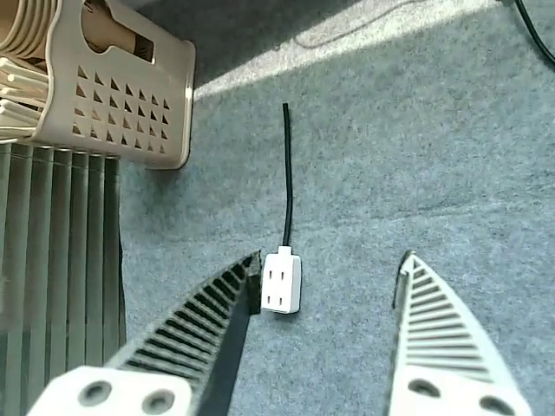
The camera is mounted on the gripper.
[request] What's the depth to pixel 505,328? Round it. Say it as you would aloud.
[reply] Ten inches
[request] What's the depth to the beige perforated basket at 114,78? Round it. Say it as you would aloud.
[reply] Thirteen inches
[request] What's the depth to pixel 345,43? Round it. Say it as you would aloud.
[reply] Thirteen inches
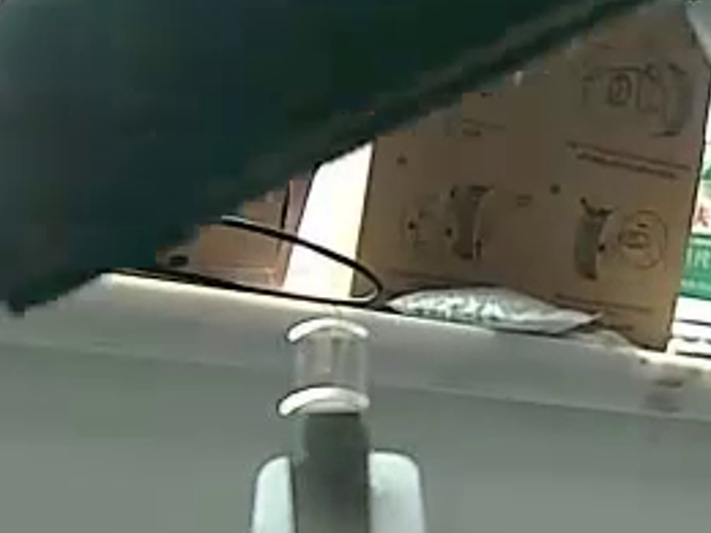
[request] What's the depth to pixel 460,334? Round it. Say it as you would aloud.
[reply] Twenty inches
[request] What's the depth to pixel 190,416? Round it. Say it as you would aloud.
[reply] Nineteen inches
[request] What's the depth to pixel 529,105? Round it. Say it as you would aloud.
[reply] Twenty-one inches
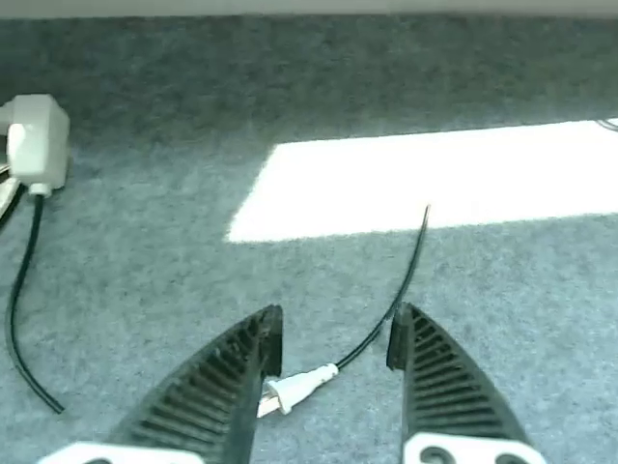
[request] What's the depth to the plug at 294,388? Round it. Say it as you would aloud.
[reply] Nine inches
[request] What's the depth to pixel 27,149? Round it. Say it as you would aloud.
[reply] Ten inches
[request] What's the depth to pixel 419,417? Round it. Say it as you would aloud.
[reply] Three inches
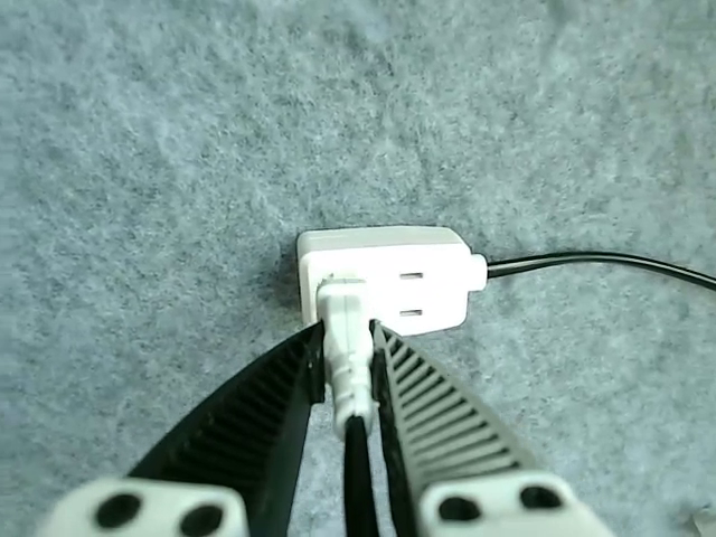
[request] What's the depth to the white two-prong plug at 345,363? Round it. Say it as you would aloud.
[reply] Five inches
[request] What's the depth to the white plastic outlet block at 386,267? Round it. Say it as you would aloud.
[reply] Five inches
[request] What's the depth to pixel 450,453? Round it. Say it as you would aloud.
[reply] Three inches
